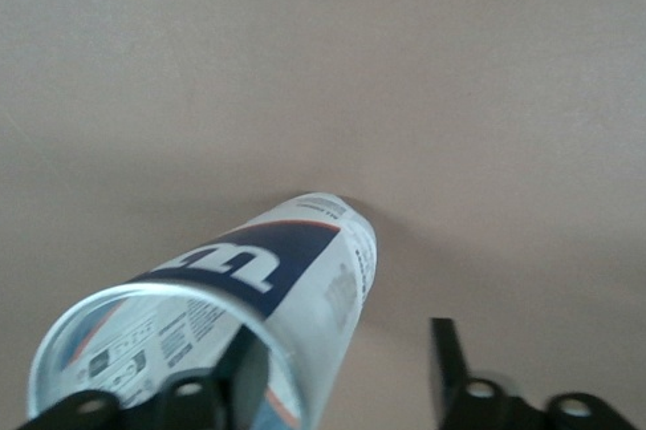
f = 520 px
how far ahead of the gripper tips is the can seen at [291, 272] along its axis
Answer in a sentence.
Projected onto the approach axis, the distance from the fingertips to the can seen at [291, 272] comes to 0.7 cm.
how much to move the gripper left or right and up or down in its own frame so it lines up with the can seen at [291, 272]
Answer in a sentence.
To center the can seen at [291, 272] on the tool axis, the gripper moves 1.9 cm to the left and 2.8 cm up.
